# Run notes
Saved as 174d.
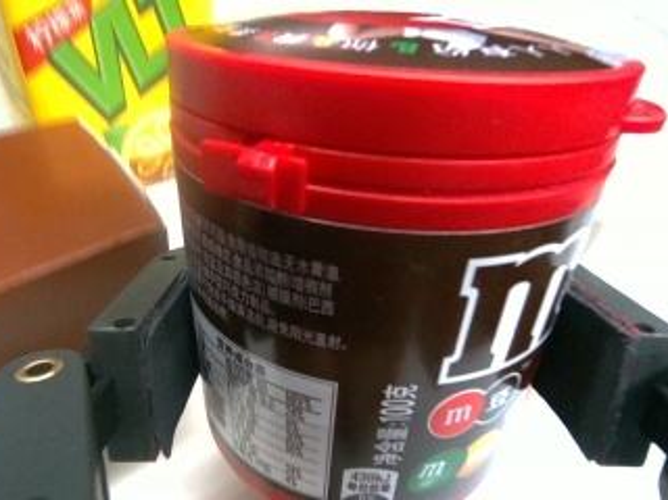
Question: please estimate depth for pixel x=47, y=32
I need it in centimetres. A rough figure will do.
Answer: 13

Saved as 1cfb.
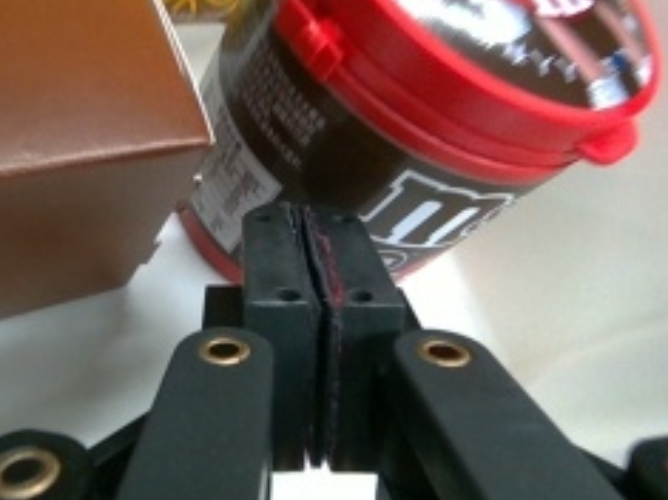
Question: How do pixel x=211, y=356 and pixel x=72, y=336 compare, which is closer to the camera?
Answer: pixel x=211, y=356

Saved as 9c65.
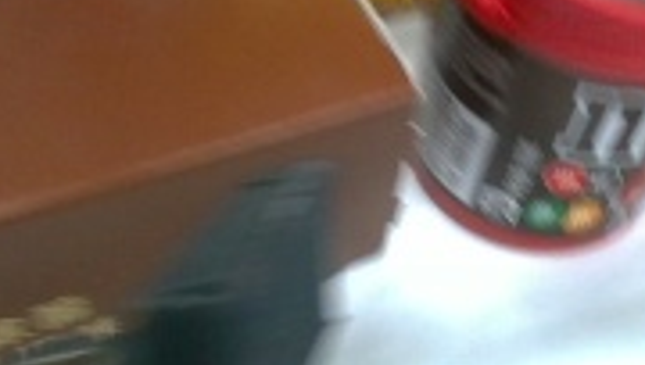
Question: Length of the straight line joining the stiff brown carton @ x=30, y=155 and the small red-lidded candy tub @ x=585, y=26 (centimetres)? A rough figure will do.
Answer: 9

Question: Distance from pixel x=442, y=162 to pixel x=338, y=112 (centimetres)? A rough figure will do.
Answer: 5

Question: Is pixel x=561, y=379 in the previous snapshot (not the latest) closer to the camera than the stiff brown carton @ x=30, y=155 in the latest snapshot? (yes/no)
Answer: no

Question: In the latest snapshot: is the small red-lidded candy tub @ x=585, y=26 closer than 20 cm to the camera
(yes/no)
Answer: yes

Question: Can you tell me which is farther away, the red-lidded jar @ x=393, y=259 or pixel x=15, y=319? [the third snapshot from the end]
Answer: pixel x=15, y=319

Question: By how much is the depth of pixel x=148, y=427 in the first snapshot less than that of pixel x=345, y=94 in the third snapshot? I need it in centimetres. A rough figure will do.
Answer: 6

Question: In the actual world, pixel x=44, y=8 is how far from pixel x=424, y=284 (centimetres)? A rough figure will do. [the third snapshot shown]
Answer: 9

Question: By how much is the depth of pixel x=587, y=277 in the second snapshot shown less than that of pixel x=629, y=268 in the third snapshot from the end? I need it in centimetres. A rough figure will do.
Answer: 7

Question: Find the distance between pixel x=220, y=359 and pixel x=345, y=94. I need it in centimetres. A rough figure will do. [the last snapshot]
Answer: 7

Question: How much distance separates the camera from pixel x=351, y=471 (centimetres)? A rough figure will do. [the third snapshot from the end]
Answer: 6

